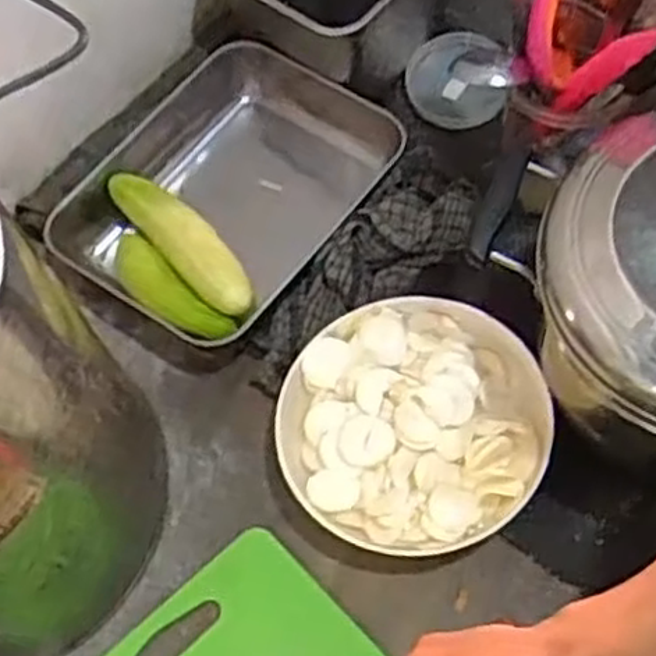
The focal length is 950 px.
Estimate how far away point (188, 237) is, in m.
0.71
